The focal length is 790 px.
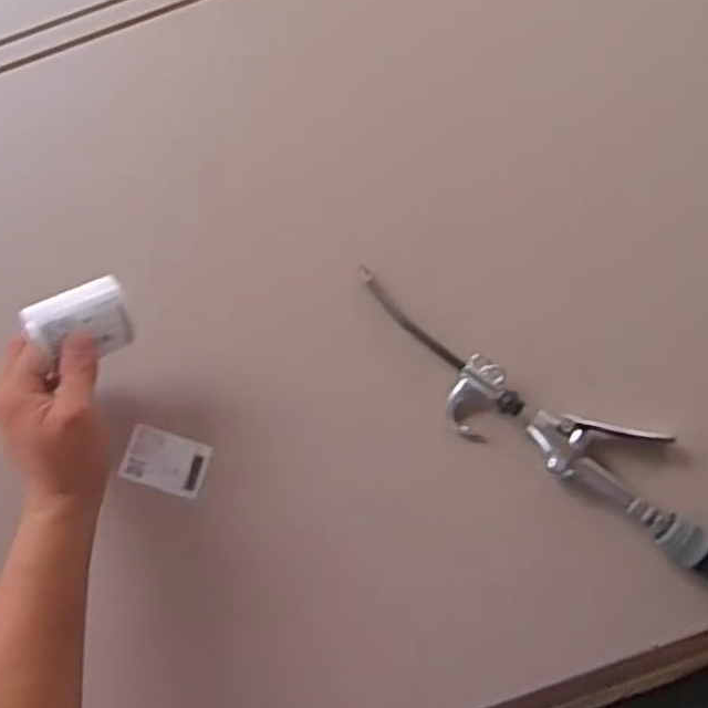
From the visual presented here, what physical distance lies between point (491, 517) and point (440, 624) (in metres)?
0.089

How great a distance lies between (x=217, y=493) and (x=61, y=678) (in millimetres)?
177

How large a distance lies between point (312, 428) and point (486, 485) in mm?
137

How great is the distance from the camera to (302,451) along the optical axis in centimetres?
60.8

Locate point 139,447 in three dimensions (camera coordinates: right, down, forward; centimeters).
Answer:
(-15.8, 6.9, 57.7)

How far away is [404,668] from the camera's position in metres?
0.590

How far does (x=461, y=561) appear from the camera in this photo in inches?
23.10

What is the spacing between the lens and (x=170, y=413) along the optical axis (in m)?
0.586

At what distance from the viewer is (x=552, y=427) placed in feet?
1.792

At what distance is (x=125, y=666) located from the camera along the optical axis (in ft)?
1.826

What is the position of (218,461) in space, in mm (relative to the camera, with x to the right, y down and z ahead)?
(-103, 82, 597)

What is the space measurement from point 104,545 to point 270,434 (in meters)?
0.145

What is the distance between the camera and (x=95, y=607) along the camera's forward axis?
1.823ft

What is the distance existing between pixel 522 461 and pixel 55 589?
1.062ft

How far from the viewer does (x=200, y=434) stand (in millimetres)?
592

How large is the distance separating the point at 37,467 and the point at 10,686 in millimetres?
121

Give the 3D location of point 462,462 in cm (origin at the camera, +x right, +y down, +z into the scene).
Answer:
(8.0, 8.0, 57.9)

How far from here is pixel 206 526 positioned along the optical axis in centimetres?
59.5
